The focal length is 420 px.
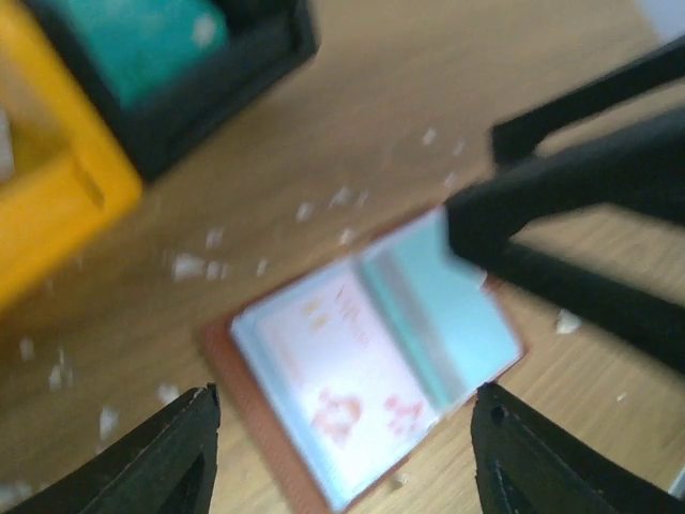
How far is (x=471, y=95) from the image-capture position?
0.30m

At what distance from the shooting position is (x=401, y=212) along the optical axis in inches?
9.70

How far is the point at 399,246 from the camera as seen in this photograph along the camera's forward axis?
0.23 meters

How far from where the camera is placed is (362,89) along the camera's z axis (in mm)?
262

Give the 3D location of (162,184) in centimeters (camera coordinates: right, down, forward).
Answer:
(-8.6, -3.7, 20.0)

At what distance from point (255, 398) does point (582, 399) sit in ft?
0.66

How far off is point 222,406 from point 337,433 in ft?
0.17

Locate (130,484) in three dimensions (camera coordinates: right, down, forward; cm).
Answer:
(-3.1, 3.3, 6.1)

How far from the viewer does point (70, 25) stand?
12.8 cm

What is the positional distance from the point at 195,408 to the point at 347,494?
0.13 m

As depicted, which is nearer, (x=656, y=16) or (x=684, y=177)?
(x=684, y=177)

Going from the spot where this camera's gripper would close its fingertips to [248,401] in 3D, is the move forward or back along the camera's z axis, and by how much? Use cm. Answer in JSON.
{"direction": "forward", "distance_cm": 8.7}

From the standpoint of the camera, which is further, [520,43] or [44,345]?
[520,43]

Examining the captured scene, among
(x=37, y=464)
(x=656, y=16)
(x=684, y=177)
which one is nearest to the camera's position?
(x=684, y=177)

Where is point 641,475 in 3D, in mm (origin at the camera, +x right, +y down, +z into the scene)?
(186, 132, 257)

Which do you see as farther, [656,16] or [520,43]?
[656,16]

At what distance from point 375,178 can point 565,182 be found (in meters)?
0.18

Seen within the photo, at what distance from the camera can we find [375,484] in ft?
0.65

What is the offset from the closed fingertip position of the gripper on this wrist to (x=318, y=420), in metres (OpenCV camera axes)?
(-0.011, 0.036, 0.091)

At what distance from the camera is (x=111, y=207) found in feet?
0.52

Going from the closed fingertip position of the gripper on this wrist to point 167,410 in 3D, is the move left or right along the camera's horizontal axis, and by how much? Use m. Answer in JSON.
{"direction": "left", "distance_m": 0.034}

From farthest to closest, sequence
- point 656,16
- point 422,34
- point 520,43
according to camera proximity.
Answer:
point 656,16 → point 520,43 → point 422,34

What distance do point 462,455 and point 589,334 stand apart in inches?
4.97

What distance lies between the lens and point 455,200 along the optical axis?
0.08 meters

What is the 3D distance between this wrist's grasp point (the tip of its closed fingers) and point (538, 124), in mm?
104

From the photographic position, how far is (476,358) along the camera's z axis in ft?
0.76
